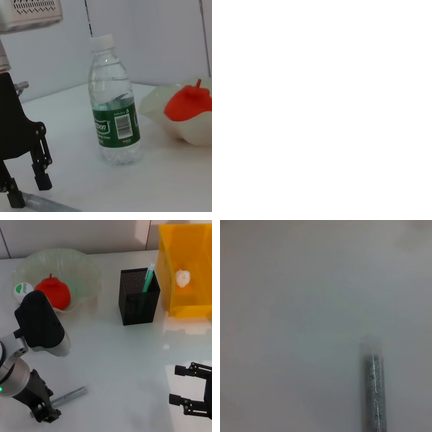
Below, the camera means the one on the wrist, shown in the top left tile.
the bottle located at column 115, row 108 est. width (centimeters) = 5.8
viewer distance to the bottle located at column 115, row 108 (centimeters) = 43.3
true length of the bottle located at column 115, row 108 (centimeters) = 17.3
